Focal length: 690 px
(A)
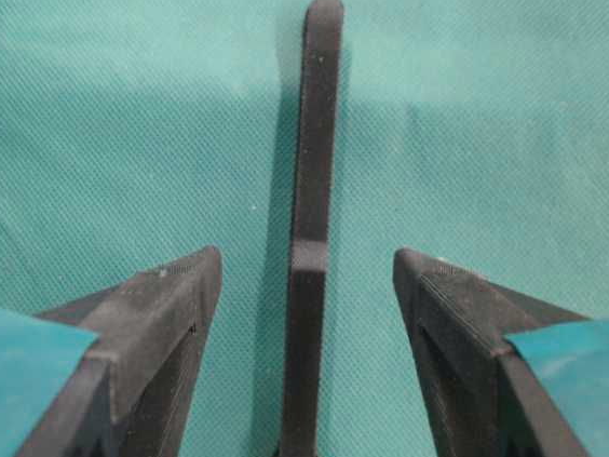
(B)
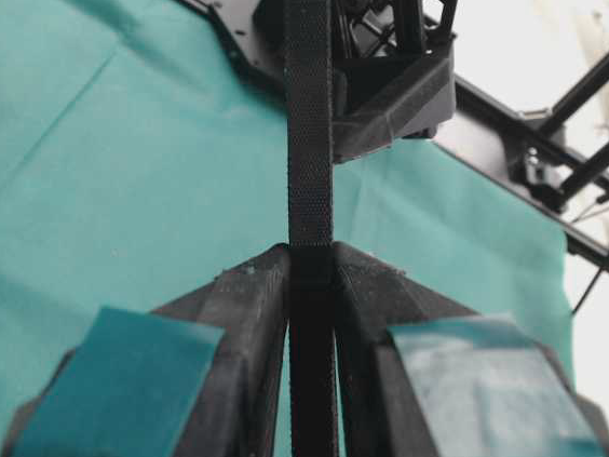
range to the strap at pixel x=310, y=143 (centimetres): 14.4
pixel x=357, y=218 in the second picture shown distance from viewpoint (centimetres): 59.8
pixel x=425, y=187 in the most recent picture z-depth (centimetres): 67.1
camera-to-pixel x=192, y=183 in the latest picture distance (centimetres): 52.9
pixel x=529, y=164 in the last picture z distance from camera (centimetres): 81.9
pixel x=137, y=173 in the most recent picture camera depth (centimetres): 50.9
